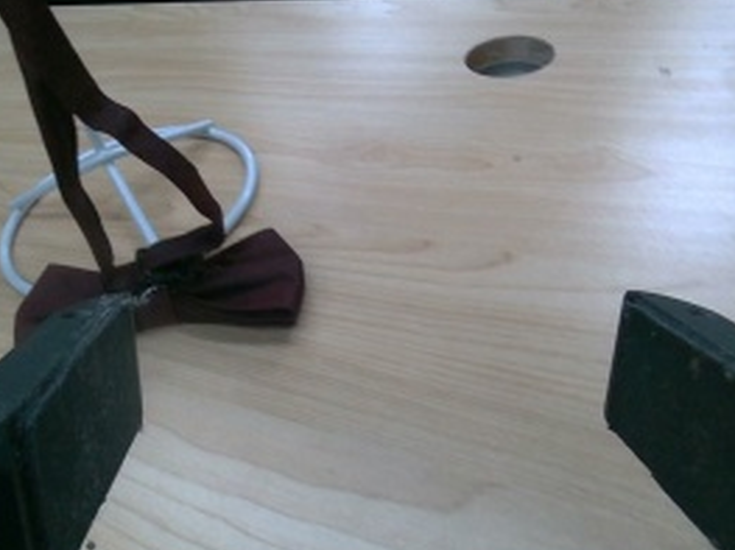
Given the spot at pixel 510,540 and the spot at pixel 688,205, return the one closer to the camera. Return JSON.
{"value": "spot at pixel 510,540"}
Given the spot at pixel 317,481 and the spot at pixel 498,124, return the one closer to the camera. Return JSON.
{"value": "spot at pixel 317,481"}
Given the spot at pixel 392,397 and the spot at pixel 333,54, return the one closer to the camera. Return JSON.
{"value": "spot at pixel 392,397"}
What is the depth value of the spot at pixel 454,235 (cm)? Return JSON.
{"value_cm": 25.5}
